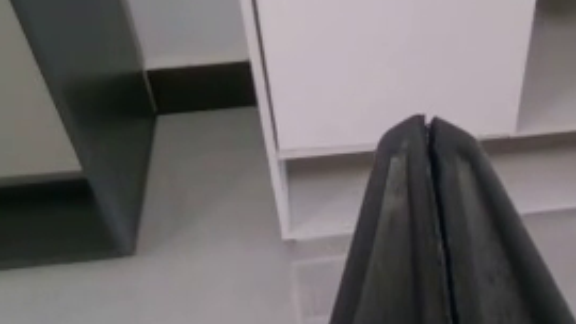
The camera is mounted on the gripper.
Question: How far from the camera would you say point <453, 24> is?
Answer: ~0.652 m

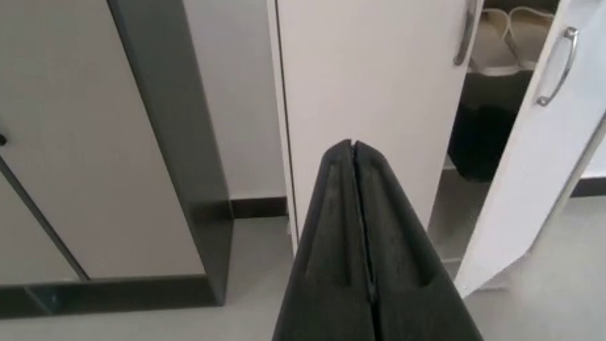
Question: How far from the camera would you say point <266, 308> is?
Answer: ~1.066 m

